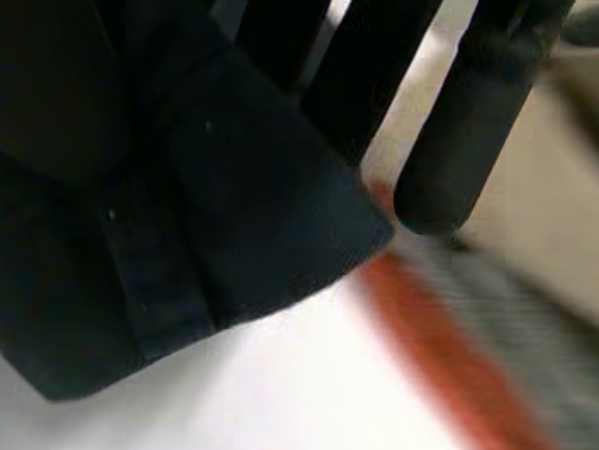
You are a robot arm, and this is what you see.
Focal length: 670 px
The surface at column 386, row 365 is at a depth of 0.282 m.
The surface at column 484, row 359 is at a depth of 0.282 m.
The surface at column 475, row 428 is at a depth of 0.290 m.
The surface at column 443, row 345 is at a depth of 0.286 m.
The surface at column 431, row 311 is at a depth of 0.285 m.
The surface at column 275, row 403 is at a depth of 0.221 m.
In this image, the depth of the surface at column 486, row 247 is roughly 0.242 m.
A string stretched from the surface at column 275, row 403 to the surface at column 475, row 428 would measure 0.110 m.
